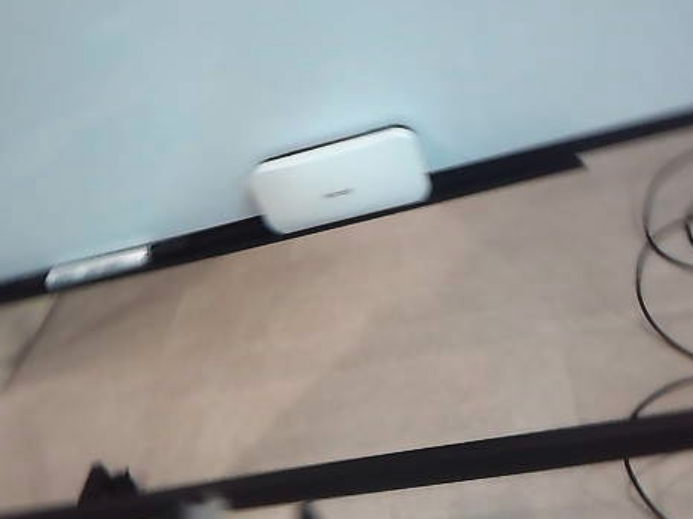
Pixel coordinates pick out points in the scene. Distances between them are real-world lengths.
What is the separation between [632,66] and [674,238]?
3.272 ft

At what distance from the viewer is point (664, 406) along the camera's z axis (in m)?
1.087

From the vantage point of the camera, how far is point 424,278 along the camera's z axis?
1.528 meters

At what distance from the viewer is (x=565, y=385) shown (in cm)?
117.9

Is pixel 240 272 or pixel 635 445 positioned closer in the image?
pixel 635 445

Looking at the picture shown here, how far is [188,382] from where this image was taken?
5.054 ft

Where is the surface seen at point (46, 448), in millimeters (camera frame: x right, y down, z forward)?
(-694, 438, 1544)

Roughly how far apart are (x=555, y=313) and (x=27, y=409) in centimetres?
129.1

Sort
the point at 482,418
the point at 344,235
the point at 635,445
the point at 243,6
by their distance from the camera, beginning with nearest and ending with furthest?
the point at 243,6 → the point at 635,445 → the point at 482,418 → the point at 344,235

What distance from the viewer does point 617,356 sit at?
1.188 metres

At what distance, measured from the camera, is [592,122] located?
48.8cm

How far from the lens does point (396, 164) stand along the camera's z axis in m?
0.491

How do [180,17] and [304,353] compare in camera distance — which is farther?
[304,353]

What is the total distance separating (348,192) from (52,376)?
152.3cm

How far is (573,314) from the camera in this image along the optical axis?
129.4cm

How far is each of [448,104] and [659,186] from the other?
1151 mm

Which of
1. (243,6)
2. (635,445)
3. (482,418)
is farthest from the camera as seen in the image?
(482,418)

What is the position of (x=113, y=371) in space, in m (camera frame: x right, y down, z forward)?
(-0.586, 0.281, 1.680)

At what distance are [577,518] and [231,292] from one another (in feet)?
3.380

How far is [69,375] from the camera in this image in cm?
174.1

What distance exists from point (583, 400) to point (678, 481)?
7.44 inches

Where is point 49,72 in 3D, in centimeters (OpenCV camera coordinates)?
(-22.2, -14.0, 49.4)
